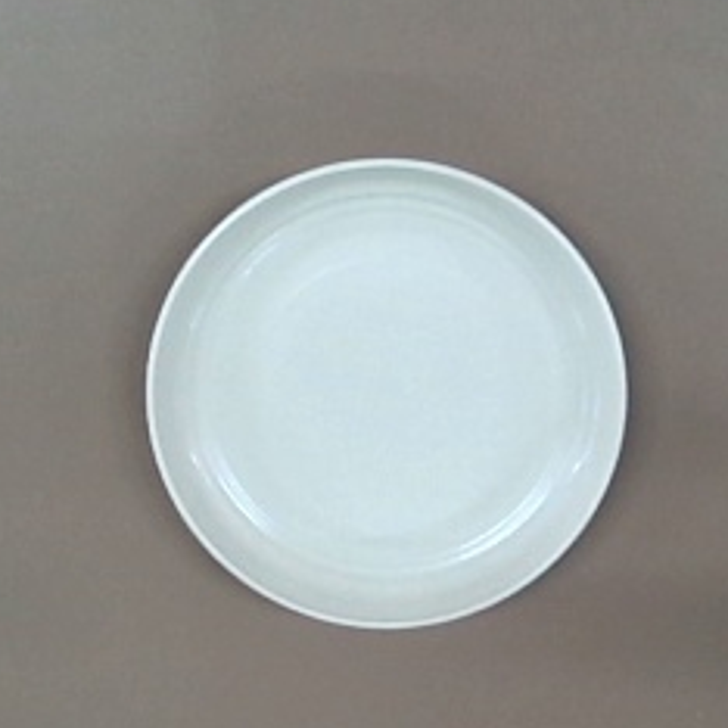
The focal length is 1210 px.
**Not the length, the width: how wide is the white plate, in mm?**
Roughly 198 mm

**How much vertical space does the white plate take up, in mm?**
Roughly 19 mm

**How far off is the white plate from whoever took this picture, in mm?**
Roughly 519 mm

